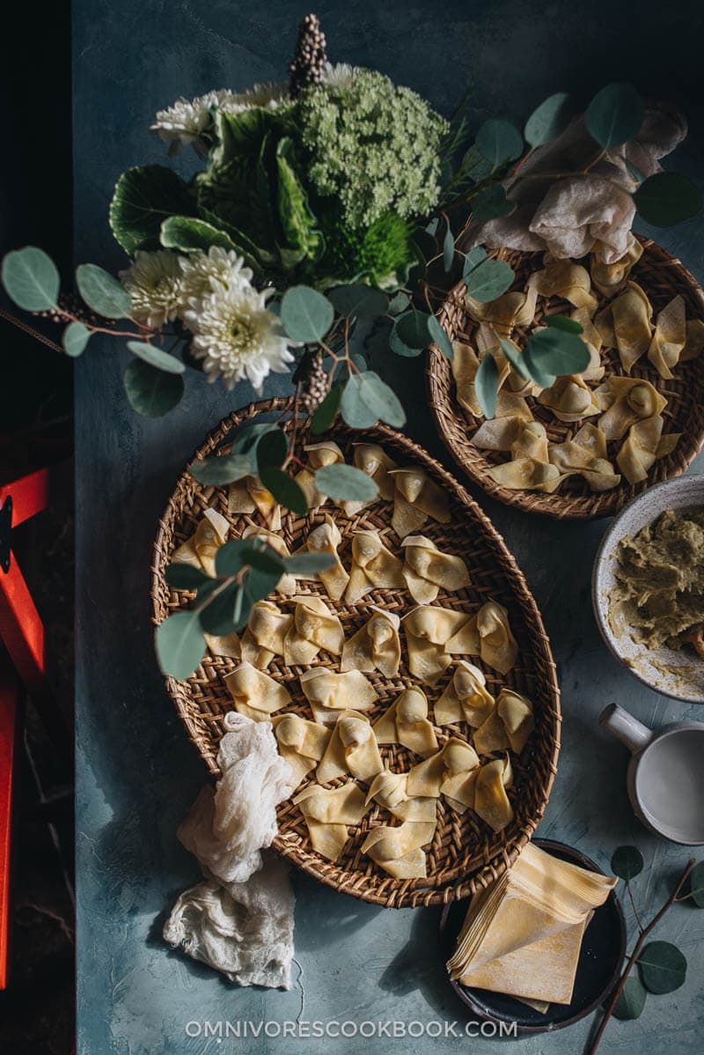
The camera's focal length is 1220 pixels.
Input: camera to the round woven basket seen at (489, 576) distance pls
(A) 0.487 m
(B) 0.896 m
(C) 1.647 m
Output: B
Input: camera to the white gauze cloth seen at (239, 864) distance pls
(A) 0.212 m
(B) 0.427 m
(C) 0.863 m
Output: C
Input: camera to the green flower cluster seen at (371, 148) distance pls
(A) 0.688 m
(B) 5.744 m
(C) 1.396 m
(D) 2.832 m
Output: A
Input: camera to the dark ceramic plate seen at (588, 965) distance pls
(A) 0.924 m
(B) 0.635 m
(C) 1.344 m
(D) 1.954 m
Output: A
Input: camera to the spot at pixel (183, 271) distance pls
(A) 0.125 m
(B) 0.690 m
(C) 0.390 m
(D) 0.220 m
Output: B
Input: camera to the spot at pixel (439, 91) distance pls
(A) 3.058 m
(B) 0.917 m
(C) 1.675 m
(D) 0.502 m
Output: B
